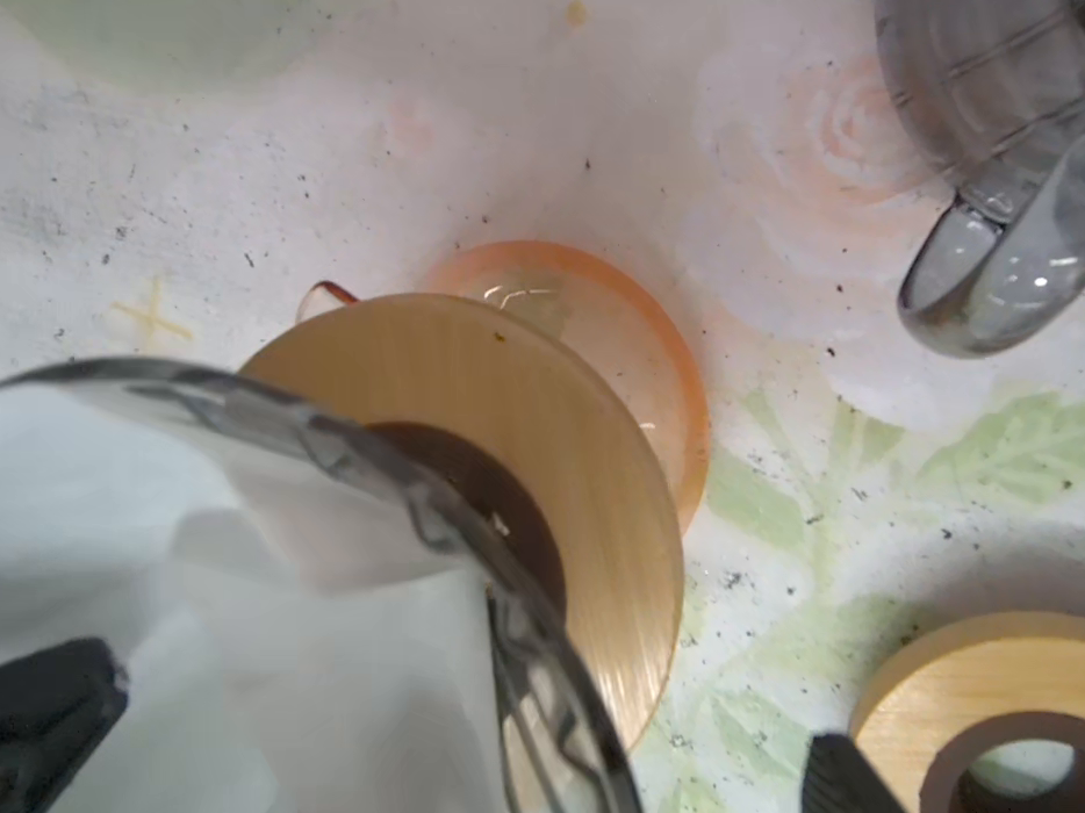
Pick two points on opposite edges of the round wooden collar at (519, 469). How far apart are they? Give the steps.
True size ≈ 7.8 cm
Edge pixels: (350, 306), (678, 623)
Size in the image = √((678 − 350)² + (623 − 306)²) = 456 px
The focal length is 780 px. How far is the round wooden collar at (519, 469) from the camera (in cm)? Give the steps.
Depth = focal length × true size ÷ size in the image = 780 × 7.8 ÷ 456 = 13.3 cm
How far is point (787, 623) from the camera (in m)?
0.238
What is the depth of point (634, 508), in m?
0.134
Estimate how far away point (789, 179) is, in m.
0.214
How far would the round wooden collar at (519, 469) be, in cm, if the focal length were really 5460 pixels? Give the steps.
Depth = focal length × true size ÷ size in the image = 5460 × 7.8 ÷ 456 = 93.4 cm
